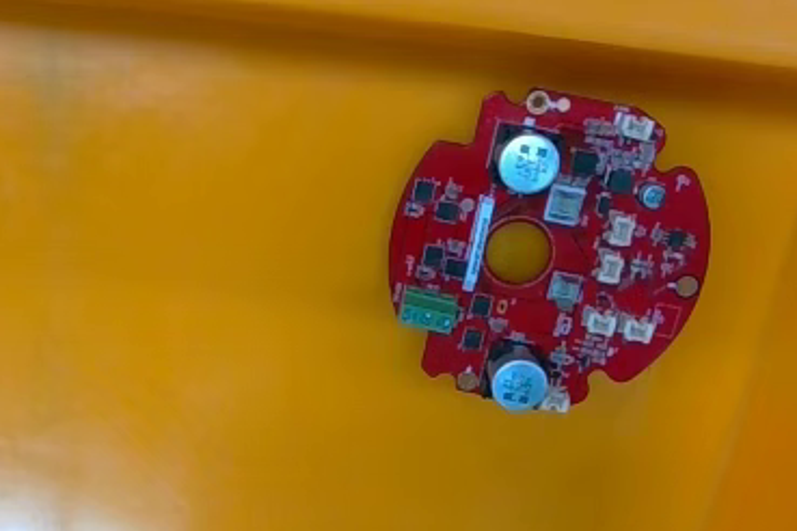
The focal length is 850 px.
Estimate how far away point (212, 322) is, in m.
0.257
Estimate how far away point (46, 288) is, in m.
0.250
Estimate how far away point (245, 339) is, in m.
0.259
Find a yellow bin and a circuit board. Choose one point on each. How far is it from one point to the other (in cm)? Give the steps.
Yellow bin: pixel (126, 87), depth ≈ 23.1 cm
Circuit board: pixel (627, 260), depth ≈ 24.4 cm
Offset across the image ≈ 14.9 cm
Depth offset = 24.4 − 23.1 = 1.3 cm
Straight-line distance = √(offset across the image² + depth offset²) = √(14.9² + 1.3²) = 15.0 cm
